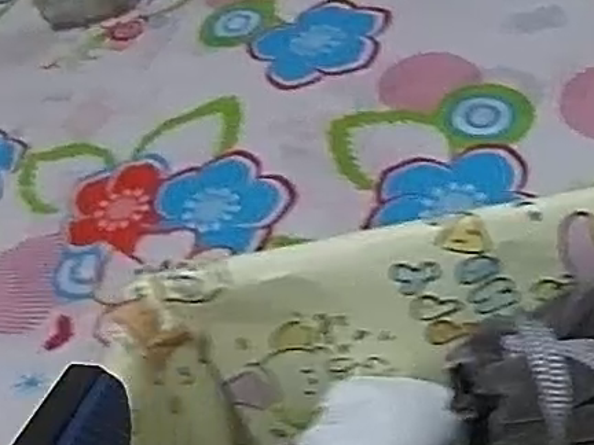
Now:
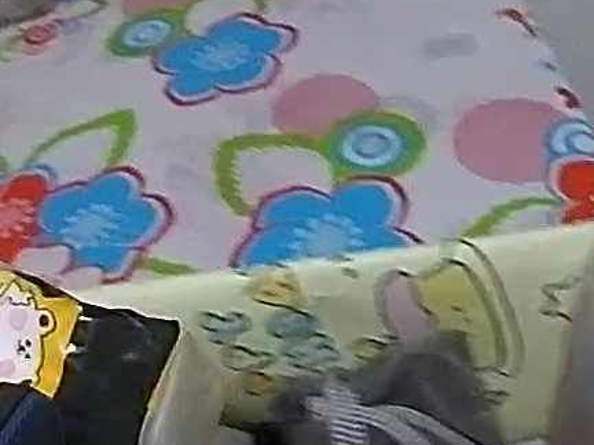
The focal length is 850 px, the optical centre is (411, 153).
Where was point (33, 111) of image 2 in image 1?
[131, 105]
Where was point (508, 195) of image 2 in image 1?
out of view
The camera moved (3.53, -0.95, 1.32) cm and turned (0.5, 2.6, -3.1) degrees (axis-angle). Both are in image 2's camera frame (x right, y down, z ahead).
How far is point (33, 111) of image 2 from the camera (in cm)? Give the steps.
Same point in image 1: (131, 105)
Lens distortion: too large to triangulate
Depth ≈ 45.4 cm
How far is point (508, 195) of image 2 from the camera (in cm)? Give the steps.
Same point in image 1: out of view, so can't triangulate
Depth ≈ 36.6 cm
